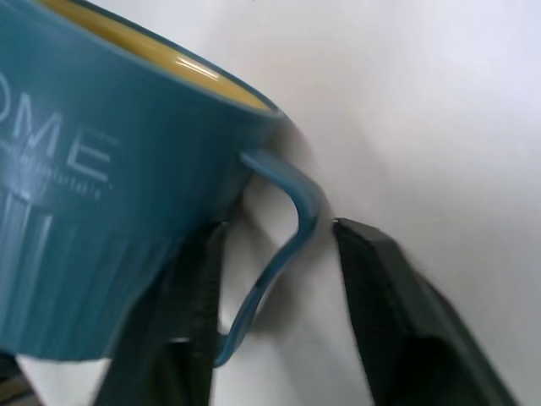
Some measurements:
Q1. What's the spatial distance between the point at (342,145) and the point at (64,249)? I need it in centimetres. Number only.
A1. 8.2

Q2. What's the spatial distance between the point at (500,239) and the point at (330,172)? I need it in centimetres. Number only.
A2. 5.0

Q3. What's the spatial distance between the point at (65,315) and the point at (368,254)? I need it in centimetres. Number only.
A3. 7.7

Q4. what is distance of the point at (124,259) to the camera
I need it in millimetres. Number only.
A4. 82

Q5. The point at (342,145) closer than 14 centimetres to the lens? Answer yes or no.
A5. yes

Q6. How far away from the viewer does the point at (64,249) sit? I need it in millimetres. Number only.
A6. 77

